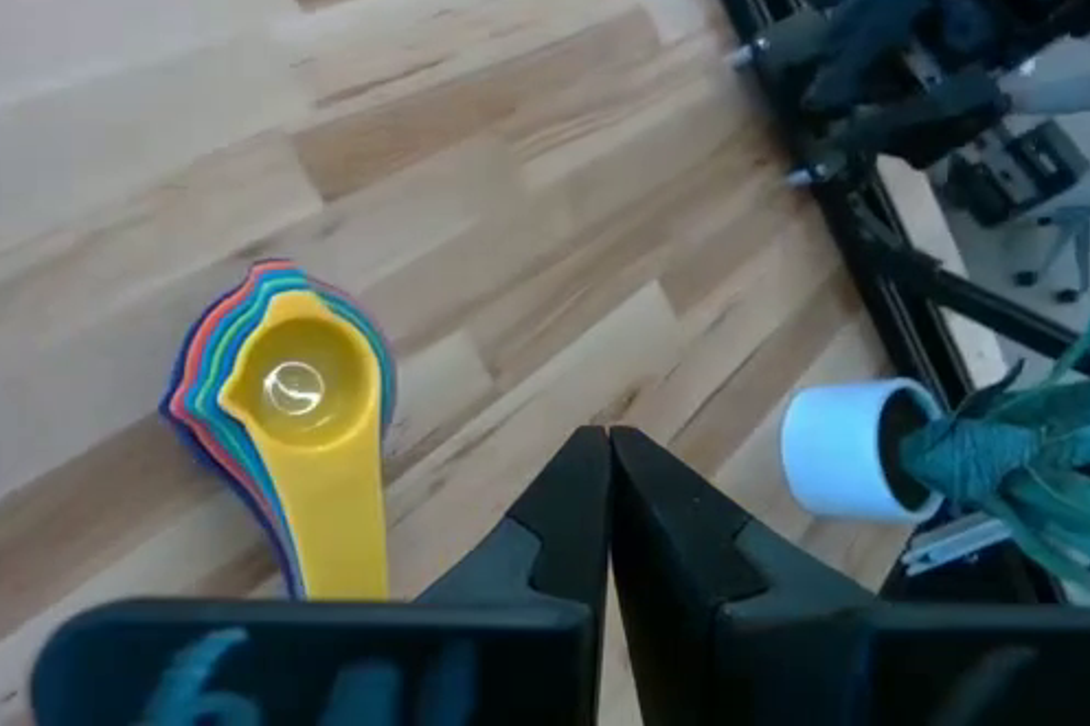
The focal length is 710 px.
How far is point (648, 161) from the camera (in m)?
0.486
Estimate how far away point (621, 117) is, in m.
0.478
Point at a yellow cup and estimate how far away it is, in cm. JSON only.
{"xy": [303, 398], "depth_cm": 27.1}
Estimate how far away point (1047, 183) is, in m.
0.349
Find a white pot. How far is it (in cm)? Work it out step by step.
Pixel: (847, 483)
Edges: (859, 385), (862, 519)
Apparent size = sqrt((862 - 859)^2 + (519 - 385)^2) = 134 px
Physical size ≈ 9.4 cm
Distance = focal length * physical size / apparent size = 710 * 9.4 / 134 = 49.8 cm
